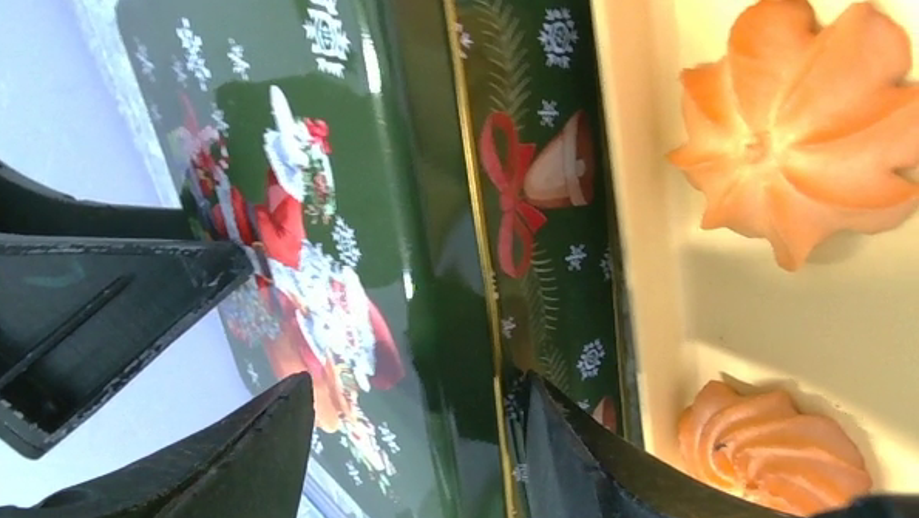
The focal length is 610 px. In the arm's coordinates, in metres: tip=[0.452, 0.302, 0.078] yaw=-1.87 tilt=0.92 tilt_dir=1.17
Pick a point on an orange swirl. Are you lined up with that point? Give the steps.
Orange swirl: at (790, 461)
Where the gripper would land if lowered straight down: (415, 387)
Offset right in the picture ≈ 0.069 m
Offset up in the picture ≈ 0.007 m (measured in the arm's xy plane; from this camera angle, the point appears below the landing spot)
Picture right, in the arm's axes = (cos(yaw), sin(yaw)) = (cos(-1.87), sin(-1.87)) = (-0.295, -0.956)
Picture up, in the arm's axes = (-sin(yaw), cos(yaw)) = (0.956, -0.295)
Move = offset right × picture right + offset up × picture up = 0.069 × (-0.295, -0.956) + 0.007 × (0.956, -0.295) = (-0.014, -0.068) m
New position = tip + move = (0.452, 0.302) + (-0.014, -0.068) = (0.438, 0.234) m
Distance to move = √((-0.014)² + (-0.068)²) = 0.069 m
Lined up (within 0.02 m)? 0.069 ≥ 0.02, so no
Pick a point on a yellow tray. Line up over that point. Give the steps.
Yellow tray: at (828, 331)
Where the gripper would land if lowered straight down: (415, 387)
Offset right in the picture ≈ 0.060 m
Offset up in the picture ≈ 0.034 m
Picture right, in the arm's axes = (cos(yaw), sin(yaw)) = (cos(-1.87), sin(-1.87)) = (-0.295, -0.956)
Picture up, in the arm's axes = (-sin(yaw), cos(yaw)) = (0.956, -0.295)
Move = offset right × picture right + offset up × picture up = 0.060 × (-0.295, -0.956) + 0.034 × (0.956, -0.295) = (0.015, -0.067) m
New position = tip + move = (0.452, 0.302) + (0.015, -0.067) = (0.467, 0.235) m
Distance to move = √(0.015² + (-0.067)²) = 0.069 m
Lined up to begin with (within 0.02 m)? 0.069 ≥ 0.02, so no
